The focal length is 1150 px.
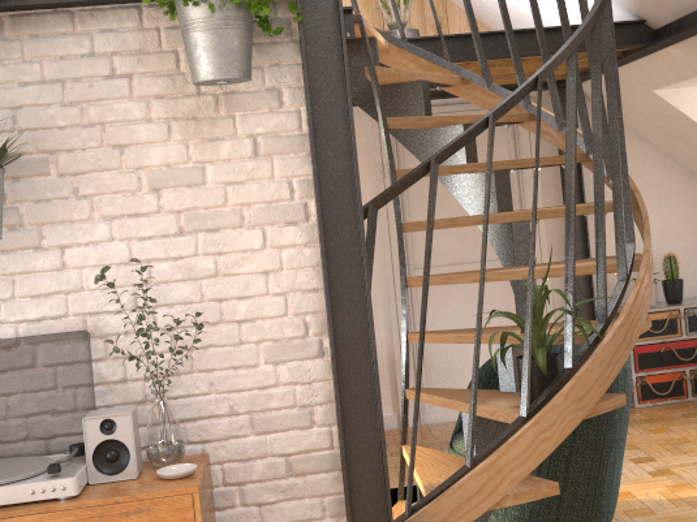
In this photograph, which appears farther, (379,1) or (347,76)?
(379,1)

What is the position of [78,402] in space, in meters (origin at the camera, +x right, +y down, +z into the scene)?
(-0.80, 0.42, 3.59)

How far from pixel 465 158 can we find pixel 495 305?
11.0 ft

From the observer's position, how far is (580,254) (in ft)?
27.5

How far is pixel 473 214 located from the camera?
17.1 ft

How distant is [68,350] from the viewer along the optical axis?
11.8 feet

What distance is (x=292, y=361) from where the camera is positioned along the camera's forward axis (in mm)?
3645

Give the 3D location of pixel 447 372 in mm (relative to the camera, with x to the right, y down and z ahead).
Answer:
(726, 816, 8453)

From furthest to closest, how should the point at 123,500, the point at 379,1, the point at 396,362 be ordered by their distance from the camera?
the point at 396,362 > the point at 379,1 > the point at 123,500

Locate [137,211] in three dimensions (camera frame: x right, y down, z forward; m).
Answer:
(-0.64, -0.15, 3.60)

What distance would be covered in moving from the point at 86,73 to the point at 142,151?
288 mm

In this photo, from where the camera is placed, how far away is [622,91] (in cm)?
763

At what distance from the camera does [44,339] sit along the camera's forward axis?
3.59 meters

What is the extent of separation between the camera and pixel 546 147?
8.42 m

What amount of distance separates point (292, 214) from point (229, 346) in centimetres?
45

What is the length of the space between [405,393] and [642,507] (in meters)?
1.71

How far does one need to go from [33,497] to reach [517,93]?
1980 millimetres

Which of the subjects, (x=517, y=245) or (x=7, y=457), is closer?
(x=7, y=457)

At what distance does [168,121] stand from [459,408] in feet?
5.28

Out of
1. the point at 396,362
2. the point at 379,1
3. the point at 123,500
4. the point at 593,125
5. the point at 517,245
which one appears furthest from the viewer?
the point at 396,362

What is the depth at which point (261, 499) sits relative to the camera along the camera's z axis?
3660 millimetres

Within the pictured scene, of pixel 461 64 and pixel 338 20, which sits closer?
pixel 338 20

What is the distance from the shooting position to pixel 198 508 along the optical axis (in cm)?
319
